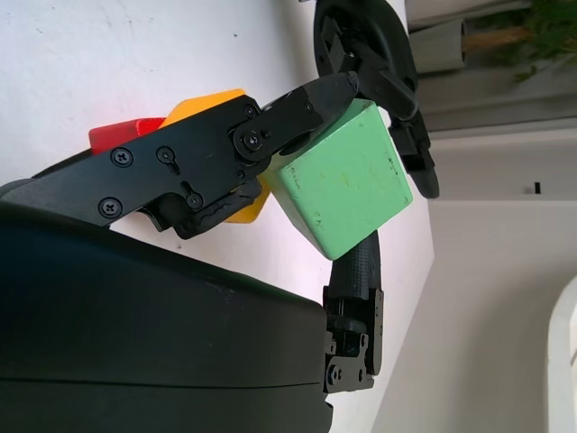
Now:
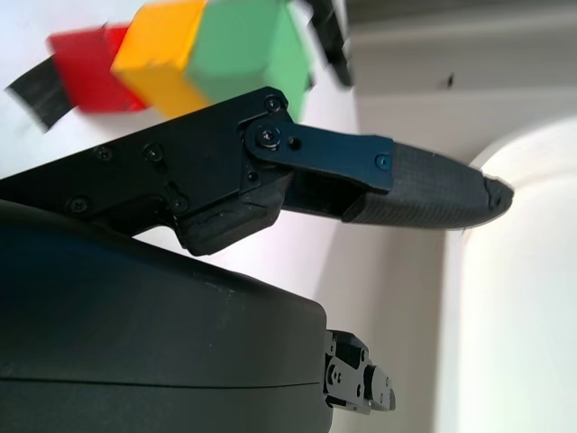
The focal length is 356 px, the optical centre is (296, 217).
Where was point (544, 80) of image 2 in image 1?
out of view
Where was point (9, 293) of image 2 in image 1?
on the gripper
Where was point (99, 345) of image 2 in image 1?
on the gripper
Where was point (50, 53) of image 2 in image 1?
[91, 144]
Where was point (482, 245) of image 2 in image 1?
out of view
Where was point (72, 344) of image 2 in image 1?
on the gripper
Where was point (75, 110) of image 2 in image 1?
hidden
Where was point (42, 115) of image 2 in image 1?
hidden
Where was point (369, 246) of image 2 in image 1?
[443, 370]
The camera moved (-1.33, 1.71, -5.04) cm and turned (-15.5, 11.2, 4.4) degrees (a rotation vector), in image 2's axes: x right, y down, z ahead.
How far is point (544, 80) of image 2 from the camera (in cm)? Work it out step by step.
Same point in image 1: out of view, so can't triangulate
Depth ≈ 146.5 cm
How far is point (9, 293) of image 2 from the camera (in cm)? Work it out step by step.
Same point in image 1: it moves with the camera, so can't triangulate
Depth ≈ 4.6 cm
